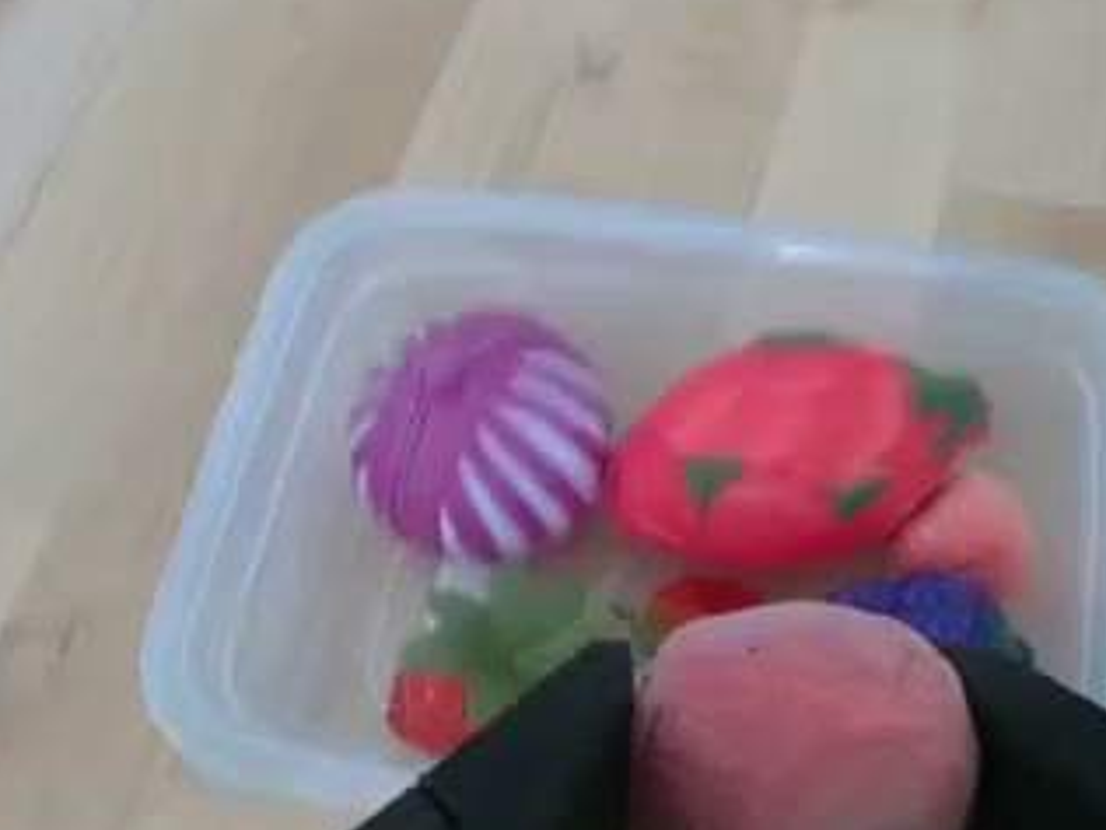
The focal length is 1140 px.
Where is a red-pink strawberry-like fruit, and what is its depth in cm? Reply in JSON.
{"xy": [792, 446], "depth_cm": 21.1}
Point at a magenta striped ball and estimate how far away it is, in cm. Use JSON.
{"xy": [484, 432], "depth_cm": 22.1}
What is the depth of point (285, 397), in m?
0.221
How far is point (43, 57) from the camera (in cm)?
31.9
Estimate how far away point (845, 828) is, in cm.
8.3
